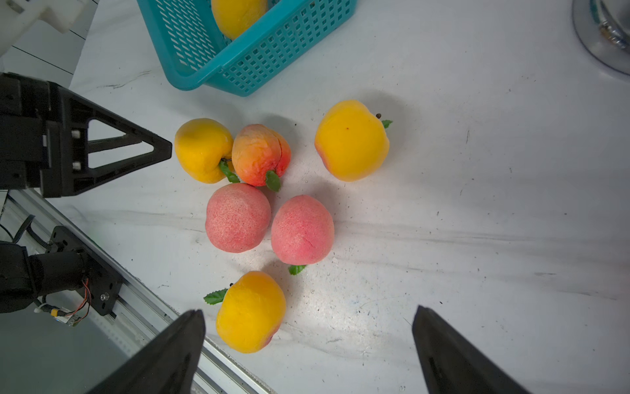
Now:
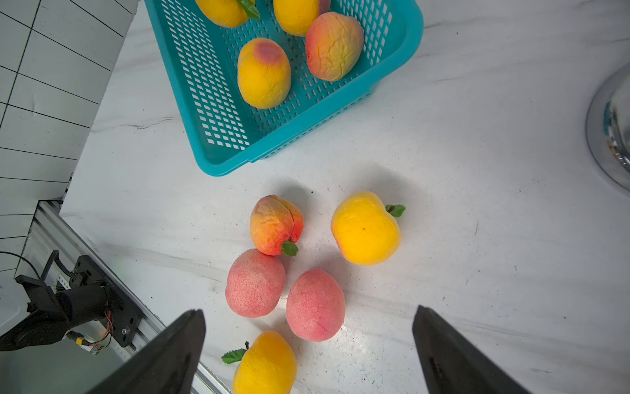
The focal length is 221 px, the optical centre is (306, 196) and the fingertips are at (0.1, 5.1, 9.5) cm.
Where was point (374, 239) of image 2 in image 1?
[359, 138]
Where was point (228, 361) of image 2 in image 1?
[211, 301]
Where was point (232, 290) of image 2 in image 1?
[211, 218]
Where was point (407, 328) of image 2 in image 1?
[401, 250]
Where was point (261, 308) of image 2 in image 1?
[243, 235]
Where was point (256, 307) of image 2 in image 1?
[238, 234]
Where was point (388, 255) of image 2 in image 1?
[376, 164]
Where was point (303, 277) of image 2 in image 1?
[287, 201]
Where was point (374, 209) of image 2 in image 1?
[358, 109]
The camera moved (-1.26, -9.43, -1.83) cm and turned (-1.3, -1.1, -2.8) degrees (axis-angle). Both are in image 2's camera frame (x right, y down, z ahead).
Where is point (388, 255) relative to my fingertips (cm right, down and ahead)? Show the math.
Same point in image 1: (376, 164)
Lens distortion: small
Without the rotation = (376, 164) rotated by (1.3, 1.1, 2.8) degrees = (383, 162)
Disparity in y = 162 − 255 = -93 px
Pixels from centre = 162 − 196 = -34 px
Depth = (focal length × move down − pixels from centre × move ahead) / disparity = (221 × (-9.43) − (-34) × (-1.83)) / (-93) = (-2084.03 − 62.22) / (-93) = -2146.25 / (-93) = 23.1 cm
Right of the camera ≈ 8.5 cm
Down from the camera ≈ 5.7 cm
From the fingertips = (right, down, depth) − fingertips = (8.5, 5.7, 23.1) − (0.1, 5.1, 9.5) = (8.4, 0.6, 13.6) cm
If I closed now, would that point be between the fingertips? no
